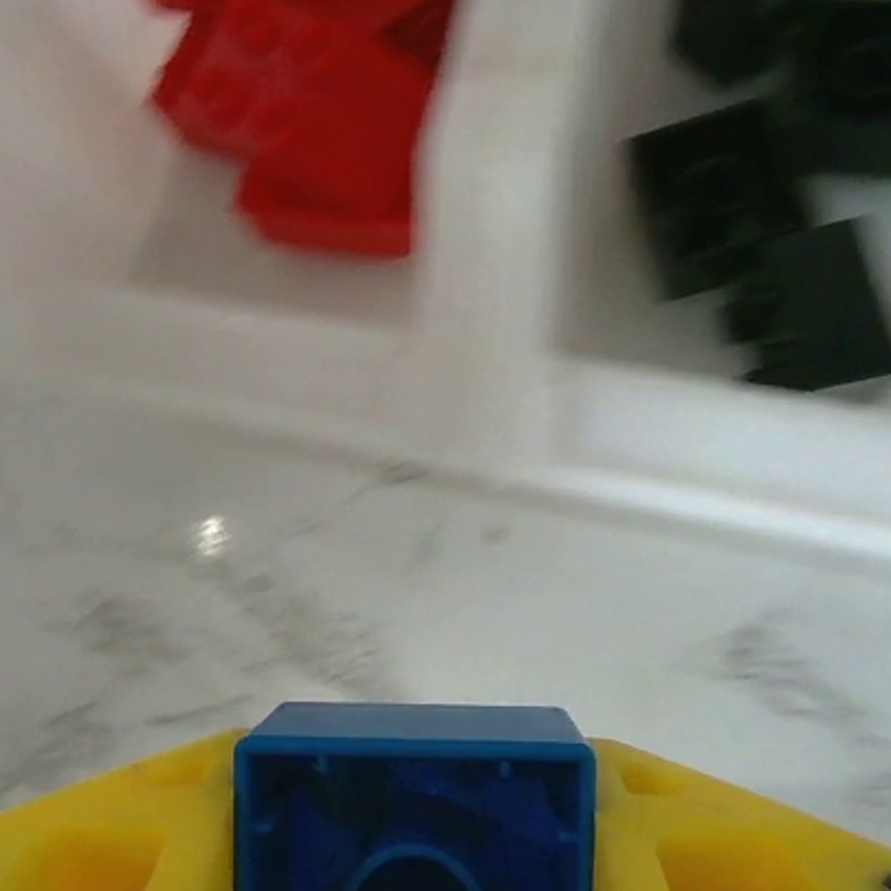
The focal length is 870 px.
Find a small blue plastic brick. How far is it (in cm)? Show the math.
Pixel: (416, 839)
Edge pixels: (236, 838), (592, 838)
Size in pixels = 592 - 236 = 356 px
Physical size ~ 3.1 cm
Distance from the camera = focal length * physical size / size in pixels = 870 * 3.1 / 356 = 7.6 cm
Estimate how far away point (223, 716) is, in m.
0.202
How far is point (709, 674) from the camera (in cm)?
18.2
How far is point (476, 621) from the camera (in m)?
0.195
